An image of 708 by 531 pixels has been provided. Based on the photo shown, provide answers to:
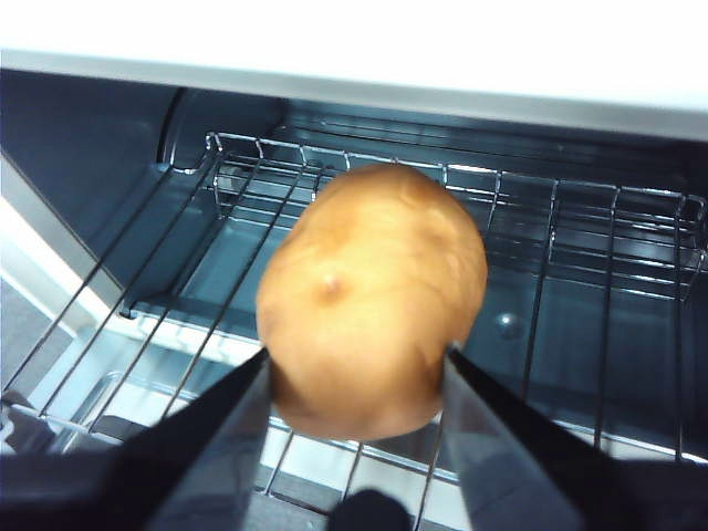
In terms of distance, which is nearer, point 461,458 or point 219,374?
point 461,458

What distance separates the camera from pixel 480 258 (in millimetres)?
141

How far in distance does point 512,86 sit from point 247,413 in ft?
0.256

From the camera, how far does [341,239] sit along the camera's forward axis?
0.405 feet

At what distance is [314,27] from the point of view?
0.245 feet

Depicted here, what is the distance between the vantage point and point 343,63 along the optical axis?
7.6cm

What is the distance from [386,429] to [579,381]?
12.2 centimetres

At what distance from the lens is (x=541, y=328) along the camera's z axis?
0.226 m

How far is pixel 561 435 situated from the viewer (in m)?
0.089

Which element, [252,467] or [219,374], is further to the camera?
[219,374]

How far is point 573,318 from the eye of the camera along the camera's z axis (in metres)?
0.227

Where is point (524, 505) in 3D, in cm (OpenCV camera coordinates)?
(2.7, 4.0, 8.4)

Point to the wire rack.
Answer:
(574,277)

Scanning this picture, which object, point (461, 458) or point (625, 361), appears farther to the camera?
point (625, 361)

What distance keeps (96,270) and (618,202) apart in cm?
25.0

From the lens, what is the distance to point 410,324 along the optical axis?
11.6cm

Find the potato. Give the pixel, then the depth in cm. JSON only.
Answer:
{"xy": [371, 298], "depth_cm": 11.5}

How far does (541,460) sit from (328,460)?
164mm

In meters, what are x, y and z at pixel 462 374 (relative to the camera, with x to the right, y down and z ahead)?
(0.023, 0.025, 0.115)
